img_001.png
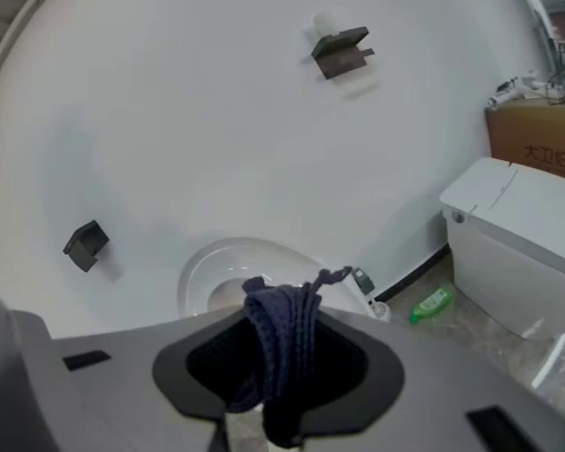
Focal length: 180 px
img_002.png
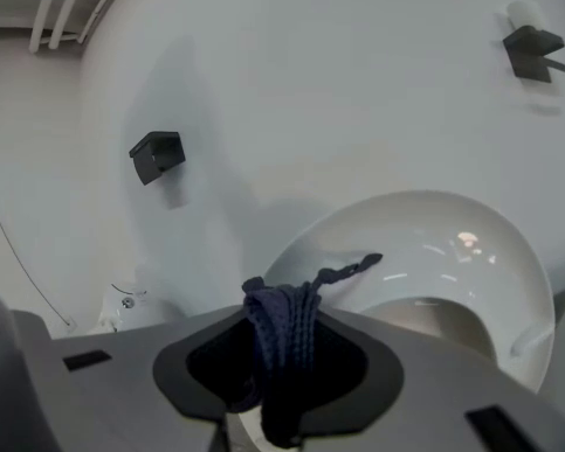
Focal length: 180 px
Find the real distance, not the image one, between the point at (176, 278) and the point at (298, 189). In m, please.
About 0.744 metres
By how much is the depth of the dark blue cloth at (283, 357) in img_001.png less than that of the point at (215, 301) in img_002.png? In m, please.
0.625 metres
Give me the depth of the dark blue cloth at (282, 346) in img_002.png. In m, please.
About 0.080 metres
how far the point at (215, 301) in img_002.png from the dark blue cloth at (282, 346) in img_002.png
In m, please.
About 0.739 metres
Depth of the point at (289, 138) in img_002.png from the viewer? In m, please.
About 0.388 metres
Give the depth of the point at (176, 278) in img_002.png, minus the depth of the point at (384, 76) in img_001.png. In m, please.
0.326 metres
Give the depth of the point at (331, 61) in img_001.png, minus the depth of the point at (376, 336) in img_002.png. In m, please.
0.343 metres
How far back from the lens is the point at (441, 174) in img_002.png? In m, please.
About 0.295 metres
